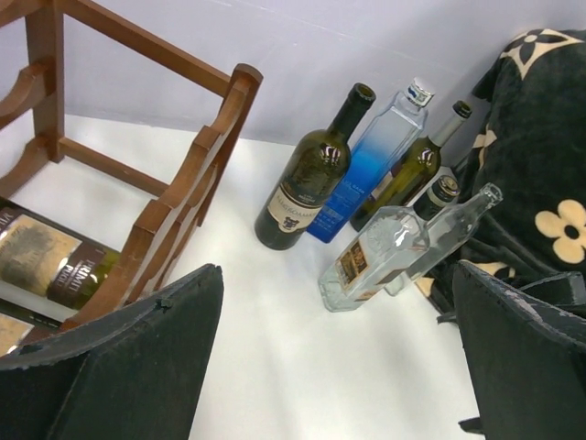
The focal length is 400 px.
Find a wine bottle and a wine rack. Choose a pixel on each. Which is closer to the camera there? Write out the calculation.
Wine bottle: at (5, 240), depth ≈ 37.2 cm
Wine rack: at (174, 211), depth ≈ 28.3 cm
Comparison: 28.3 < 37.2
Closer: wine rack
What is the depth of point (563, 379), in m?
0.075
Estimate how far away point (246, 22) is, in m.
0.581
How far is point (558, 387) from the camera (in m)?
0.077
